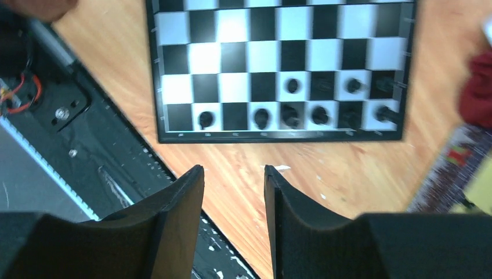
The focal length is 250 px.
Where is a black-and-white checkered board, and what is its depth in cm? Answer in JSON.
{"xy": [304, 59], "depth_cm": 26.0}
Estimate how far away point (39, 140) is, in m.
0.313
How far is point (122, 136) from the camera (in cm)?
30.9
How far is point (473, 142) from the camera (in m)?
0.254
